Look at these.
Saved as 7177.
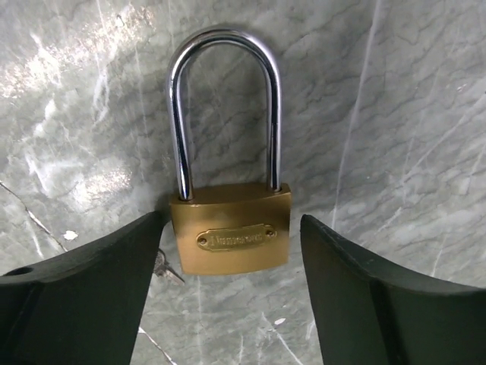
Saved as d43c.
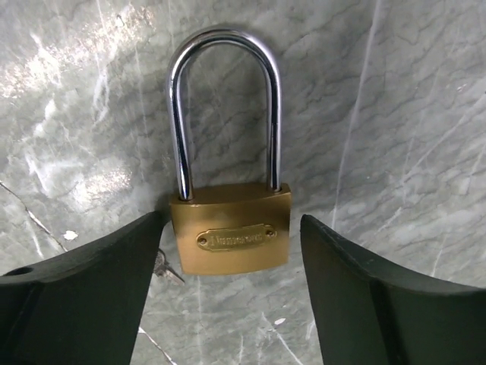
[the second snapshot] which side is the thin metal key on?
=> left
